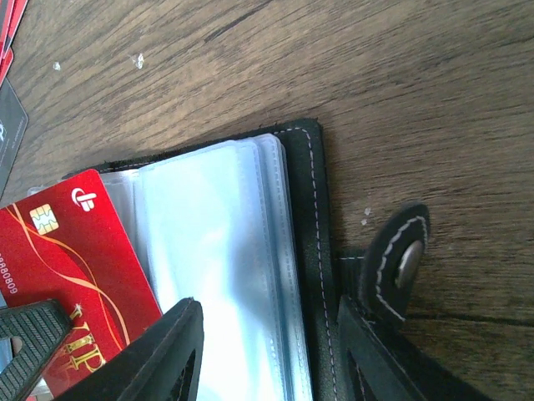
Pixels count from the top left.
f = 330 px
Should a hand pushing the red credit card located at 68,252 toward the gripper rest on its left side, camera's view?
1: no
2: yes
2
If a background remover erased everything farther away than the nearer of the red credit card located at 68,252 and the dark grey card located at 13,117, would the red credit card located at 68,252 survive?
1: yes
2: no
1
